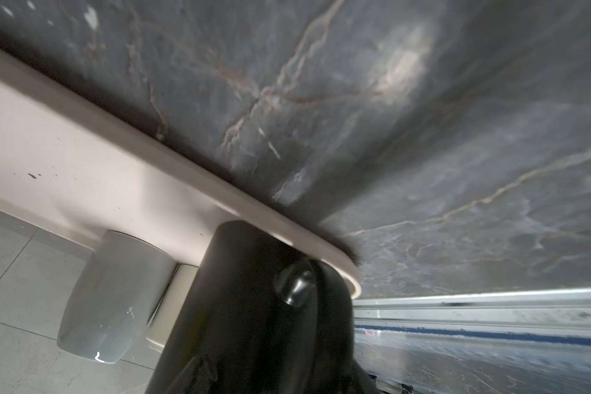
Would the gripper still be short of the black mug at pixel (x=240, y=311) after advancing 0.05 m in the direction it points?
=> nope
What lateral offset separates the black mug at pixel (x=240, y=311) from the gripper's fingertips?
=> left by 13 mm
